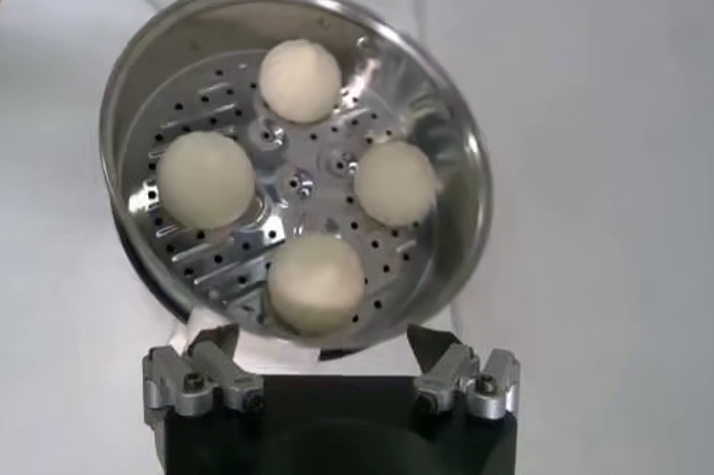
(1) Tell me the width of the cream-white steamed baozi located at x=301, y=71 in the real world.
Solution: 6.9 centimetres
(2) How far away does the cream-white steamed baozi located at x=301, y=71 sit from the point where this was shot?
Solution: 37.5 centimetres
